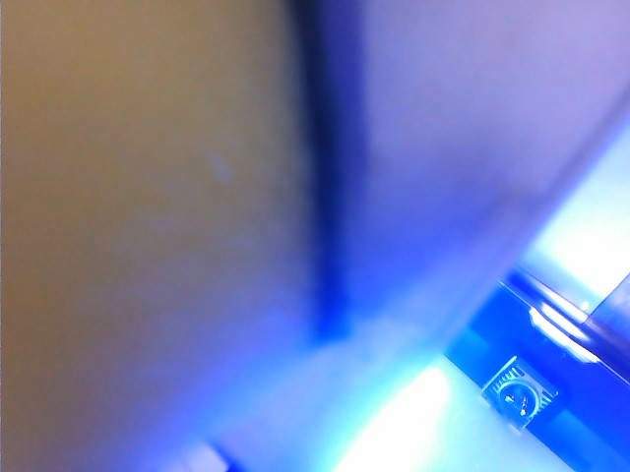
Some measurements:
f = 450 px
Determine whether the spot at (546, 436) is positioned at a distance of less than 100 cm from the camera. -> Yes.
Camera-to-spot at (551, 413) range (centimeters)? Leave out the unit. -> 64.7
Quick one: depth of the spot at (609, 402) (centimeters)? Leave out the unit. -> 61.6
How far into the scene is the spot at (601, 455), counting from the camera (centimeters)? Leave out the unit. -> 62.0
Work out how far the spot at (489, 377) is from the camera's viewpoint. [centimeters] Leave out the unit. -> 68.1
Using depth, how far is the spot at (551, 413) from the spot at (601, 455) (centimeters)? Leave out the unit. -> 8.1
